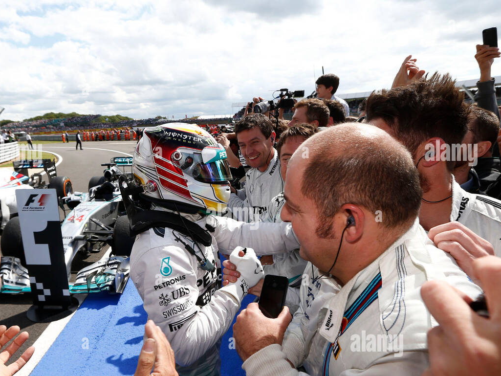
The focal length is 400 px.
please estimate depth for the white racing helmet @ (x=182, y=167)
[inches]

49.2 inches

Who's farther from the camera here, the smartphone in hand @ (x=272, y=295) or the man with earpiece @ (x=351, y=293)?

the smartphone in hand

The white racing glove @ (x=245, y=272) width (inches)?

4.5 inches

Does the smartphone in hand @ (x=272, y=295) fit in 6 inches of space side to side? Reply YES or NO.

YES

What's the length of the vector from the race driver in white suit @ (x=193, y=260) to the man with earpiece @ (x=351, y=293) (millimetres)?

526 millimetres

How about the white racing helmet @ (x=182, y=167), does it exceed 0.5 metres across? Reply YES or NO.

NO

